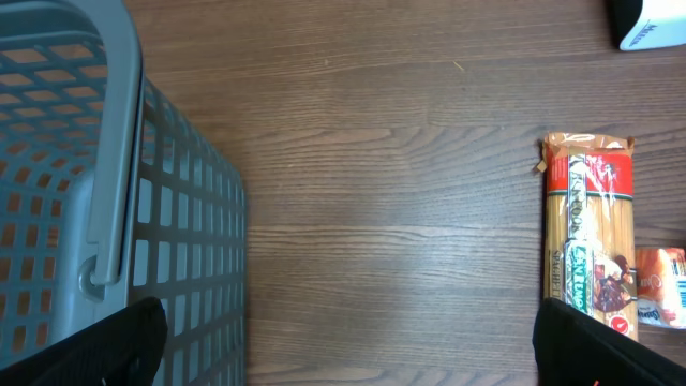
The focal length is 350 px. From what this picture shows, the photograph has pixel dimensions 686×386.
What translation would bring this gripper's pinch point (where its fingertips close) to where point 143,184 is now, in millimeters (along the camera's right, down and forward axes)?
(-126, -40, 122)

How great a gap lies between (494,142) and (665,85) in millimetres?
210

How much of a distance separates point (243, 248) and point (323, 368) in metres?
0.169

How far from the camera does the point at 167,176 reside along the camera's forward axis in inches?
9.48

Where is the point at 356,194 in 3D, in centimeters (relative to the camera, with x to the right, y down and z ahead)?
(1.4, 0.0, 43.4)

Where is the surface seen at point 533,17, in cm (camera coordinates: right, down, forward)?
(24.4, -22.9, 44.7)

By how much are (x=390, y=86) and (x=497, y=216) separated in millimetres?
210

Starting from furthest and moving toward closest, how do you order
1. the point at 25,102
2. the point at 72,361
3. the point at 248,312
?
the point at 248,312, the point at 25,102, the point at 72,361

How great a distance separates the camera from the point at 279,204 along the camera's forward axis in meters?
0.445

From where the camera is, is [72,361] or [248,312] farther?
[248,312]

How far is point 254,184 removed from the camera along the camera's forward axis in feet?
1.486

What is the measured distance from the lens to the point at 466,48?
45.0 cm

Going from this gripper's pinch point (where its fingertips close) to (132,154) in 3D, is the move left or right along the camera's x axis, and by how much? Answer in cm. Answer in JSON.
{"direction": "left", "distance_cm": 10.3}

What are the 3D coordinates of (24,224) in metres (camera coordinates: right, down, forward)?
(-0.346, 0.033, 0.372)

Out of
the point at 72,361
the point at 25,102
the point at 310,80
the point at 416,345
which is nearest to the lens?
the point at 72,361

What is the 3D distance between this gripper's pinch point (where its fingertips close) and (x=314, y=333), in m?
0.345

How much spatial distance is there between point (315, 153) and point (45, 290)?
1.140 feet

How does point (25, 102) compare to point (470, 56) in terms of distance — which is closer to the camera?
point (25, 102)

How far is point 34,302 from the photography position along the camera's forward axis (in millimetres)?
378

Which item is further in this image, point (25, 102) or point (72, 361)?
point (25, 102)

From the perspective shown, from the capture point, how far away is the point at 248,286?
16.99 inches

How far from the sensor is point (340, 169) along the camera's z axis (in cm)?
44.2

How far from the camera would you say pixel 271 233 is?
439 mm

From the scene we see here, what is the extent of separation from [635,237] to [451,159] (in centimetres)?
21.9

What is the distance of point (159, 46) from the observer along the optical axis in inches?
20.02

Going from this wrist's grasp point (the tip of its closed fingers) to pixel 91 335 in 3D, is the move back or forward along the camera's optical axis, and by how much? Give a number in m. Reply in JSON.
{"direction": "back", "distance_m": 0.026}

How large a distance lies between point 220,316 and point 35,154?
277 mm
